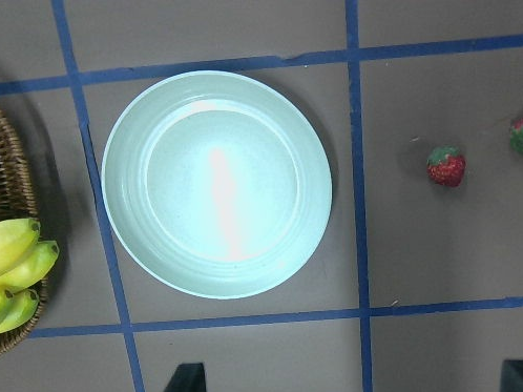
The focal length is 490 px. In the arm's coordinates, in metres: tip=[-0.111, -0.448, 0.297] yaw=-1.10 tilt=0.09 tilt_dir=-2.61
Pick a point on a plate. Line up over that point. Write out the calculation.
Plate: pixel (216, 183)
Spot straight below the gripper: (334, 195)
Offset right in the picture ≈ -0.105 m
Offset up in the picture ≈ 0.014 m
Picture right, in the arm's axes = (cos(yaw), sin(yaw)) = (cos(-1.10), sin(-1.10)) = (0.454, -0.891)
Picture up, in the arm's axes = (-sin(yaw), cos(yaw)) = (0.891, 0.454)
Move = offset right * picture right + offset up * picture up = -0.105 * (0.454, -0.891) + 0.014 * (0.891, 0.454) = (-0.035, 0.100) m
Goal = tip + move = (-0.111, -0.448) + (-0.035, 0.100) = (-0.146, -0.348) m
Distance to move = sqrt((-0.035)^2 + 0.100^2) = 0.106 m
Already lined up (within 0.02 m)? 0.106 >= 0.02, so no
